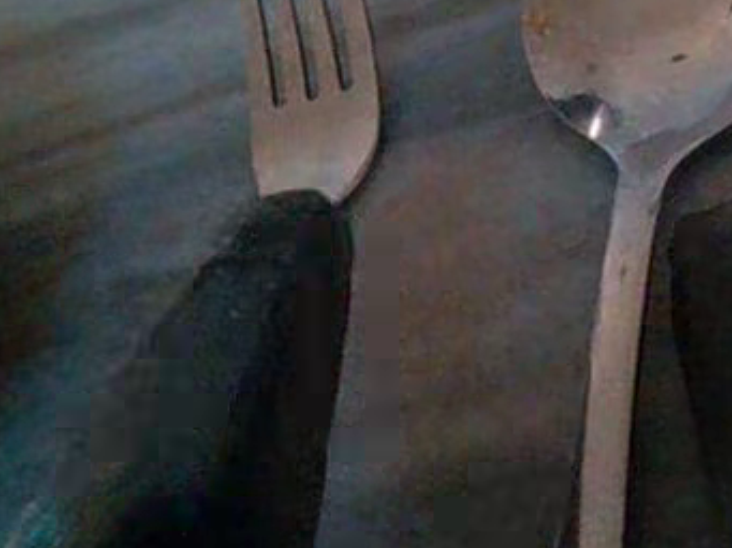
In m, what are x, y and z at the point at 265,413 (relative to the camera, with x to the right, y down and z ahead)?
(-0.008, 0.011, 0.070)

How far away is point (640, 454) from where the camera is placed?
3.42 inches

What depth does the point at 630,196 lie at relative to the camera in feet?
0.328

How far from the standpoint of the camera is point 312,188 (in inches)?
4.90

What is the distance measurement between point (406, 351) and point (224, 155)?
0.167 feet

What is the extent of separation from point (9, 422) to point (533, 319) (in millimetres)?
79

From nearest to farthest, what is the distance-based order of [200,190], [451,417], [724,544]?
[724,544] → [451,417] → [200,190]

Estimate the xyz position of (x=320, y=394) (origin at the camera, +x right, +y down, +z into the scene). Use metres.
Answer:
(-0.005, 0.013, 0.094)

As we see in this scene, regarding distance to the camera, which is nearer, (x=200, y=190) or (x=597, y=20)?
(x=597, y=20)

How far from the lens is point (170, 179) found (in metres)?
0.142

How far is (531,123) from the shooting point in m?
0.118

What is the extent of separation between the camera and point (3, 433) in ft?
0.431

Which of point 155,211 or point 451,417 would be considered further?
point 155,211

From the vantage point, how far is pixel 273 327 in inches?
2.93

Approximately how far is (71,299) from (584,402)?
83 mm

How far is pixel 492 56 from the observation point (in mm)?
126

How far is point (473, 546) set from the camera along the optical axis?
3.62 inches

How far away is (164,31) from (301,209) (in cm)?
7.7

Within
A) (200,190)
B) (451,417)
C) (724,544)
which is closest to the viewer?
(724,544)

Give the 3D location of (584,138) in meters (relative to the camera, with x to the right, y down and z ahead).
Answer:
(0.029, -0.018, 0.110)

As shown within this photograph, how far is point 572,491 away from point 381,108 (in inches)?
2.57

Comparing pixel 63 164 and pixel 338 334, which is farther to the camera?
pixel 63 164
